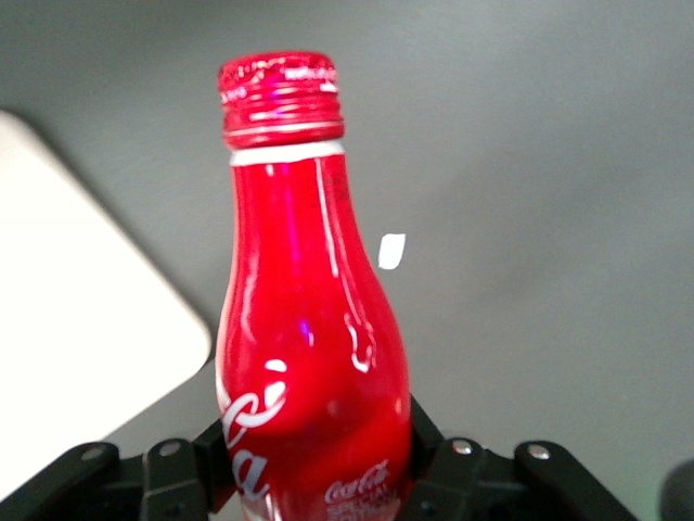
Distance of the bottle at (309, 327) relative to the tray at (88, 327)? 0.35 m.
what depth is the bottle at (309, 327) at 0.09 m.
Work out how far the tray at (88, 327) is from the camera's viewpoint. 0.36 m.
What is the direct line distance between the spot at (493, 297) and the spot at (64, 399)? 0.40 m.
